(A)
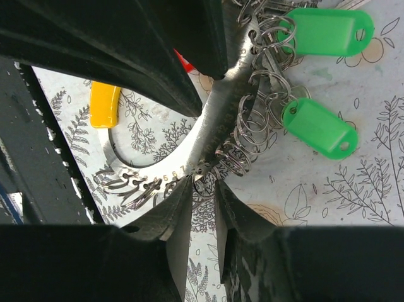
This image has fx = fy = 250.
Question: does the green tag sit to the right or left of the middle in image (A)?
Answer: right

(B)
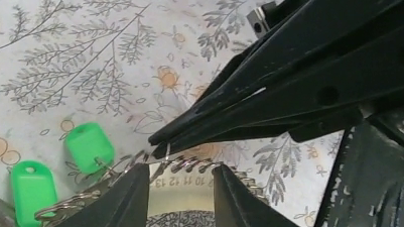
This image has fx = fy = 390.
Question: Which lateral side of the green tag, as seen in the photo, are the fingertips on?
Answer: right

